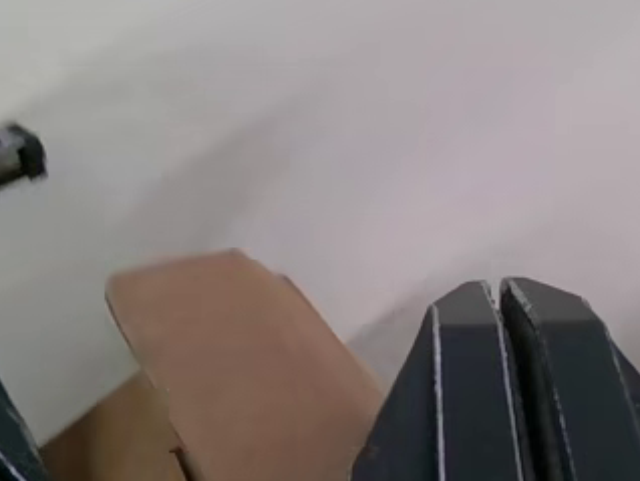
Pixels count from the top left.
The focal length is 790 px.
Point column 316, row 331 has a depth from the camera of 0.14 m.
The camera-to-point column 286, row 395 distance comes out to 0.13 m.
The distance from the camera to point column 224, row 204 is 0.28 m.
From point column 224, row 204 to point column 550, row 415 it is 0.23 m.
